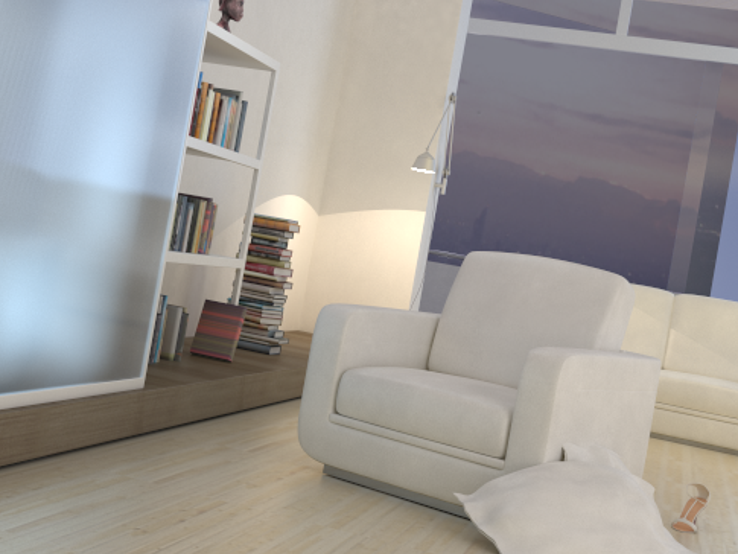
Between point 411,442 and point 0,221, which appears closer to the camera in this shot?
point 0,221

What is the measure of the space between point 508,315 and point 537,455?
84 centimetres

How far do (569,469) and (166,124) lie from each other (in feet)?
5.52

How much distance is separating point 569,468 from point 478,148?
40.9 feet

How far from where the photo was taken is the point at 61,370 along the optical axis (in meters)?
3.99

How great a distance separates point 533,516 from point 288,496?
0.72 metres

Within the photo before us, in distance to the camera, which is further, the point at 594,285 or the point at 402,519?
the point at 594,285

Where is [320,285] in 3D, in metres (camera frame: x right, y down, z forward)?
(-0.33, 0.05, 9.06)

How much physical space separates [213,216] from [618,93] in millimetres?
12166

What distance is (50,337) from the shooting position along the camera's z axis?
3.88 metres

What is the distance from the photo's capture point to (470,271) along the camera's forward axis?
16.7 feet

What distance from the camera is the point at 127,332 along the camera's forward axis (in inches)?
175

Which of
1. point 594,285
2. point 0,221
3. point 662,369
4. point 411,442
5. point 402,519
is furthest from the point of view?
point 662,369

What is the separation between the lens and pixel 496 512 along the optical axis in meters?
3.96

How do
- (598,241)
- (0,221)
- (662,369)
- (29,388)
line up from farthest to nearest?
(598,241), (662,369), (29,388), (0,221)

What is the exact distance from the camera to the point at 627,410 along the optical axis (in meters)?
4.66

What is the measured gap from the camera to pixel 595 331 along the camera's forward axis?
477 centimetres

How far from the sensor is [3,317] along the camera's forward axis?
357cm

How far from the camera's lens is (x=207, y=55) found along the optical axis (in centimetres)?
603

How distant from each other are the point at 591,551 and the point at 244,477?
3.53ft

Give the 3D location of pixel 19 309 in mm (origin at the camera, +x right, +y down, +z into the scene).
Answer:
(-961, 93, 3649)

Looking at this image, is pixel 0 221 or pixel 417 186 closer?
pixel 0 221

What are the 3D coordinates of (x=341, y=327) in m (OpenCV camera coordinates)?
(-0.10, 0.17, 4.61)
